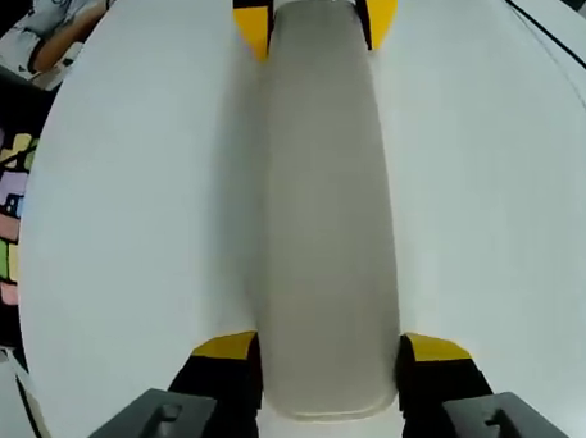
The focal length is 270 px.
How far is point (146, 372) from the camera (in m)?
0.110
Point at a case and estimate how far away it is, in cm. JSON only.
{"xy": [322, 190], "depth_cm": 10.2}
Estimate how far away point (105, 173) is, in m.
0.136
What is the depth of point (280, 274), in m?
0.094
